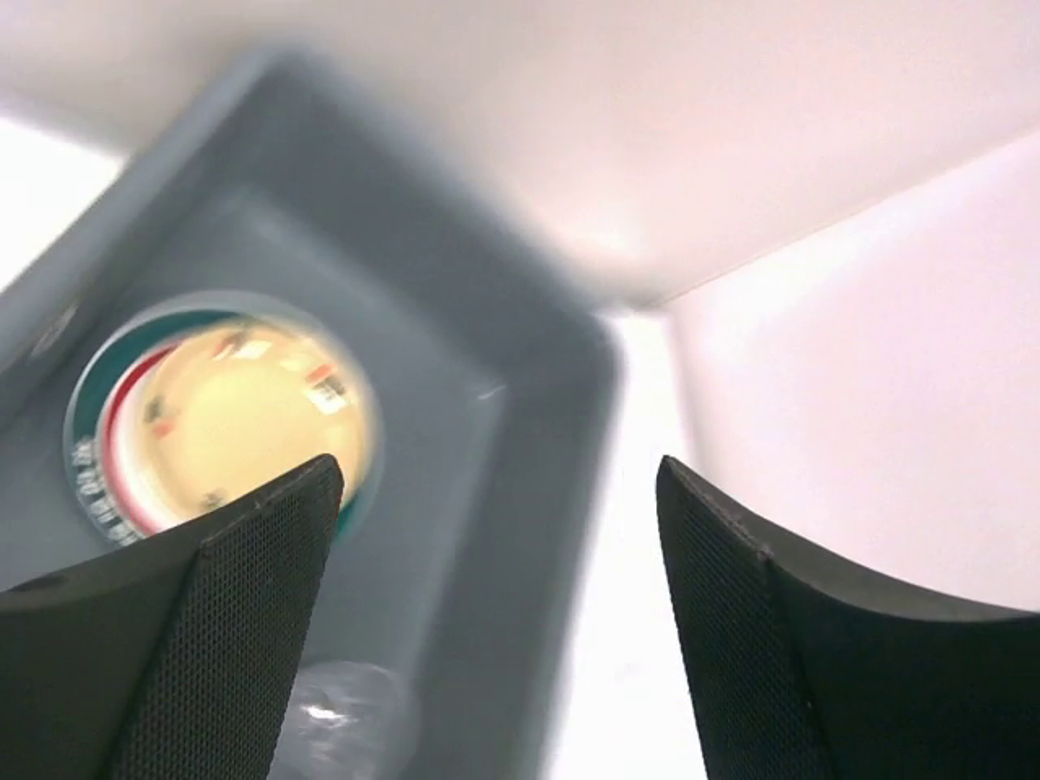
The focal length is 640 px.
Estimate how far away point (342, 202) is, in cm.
49.9
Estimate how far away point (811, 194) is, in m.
0.69
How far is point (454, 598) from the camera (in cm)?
52.0
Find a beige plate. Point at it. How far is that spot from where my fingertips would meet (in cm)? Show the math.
Where the fingertips would meet: pixel (493, 467), depth ≈ 14.9 cm
Beige plate: pixel (251, 398), depth ≈ 44.1 cm
Ahead = object depth − fingertip depth = 44.1 − 14.9 = 29.2 cm
Right of the fingertips ≈ -18.0 cm
Down from the fingertips ≈ -1.4 cm
Distance = √(ahead² + right² + down²) = √(29.2² + (-18.0)² + (-1.4)²) = 34.3 cm
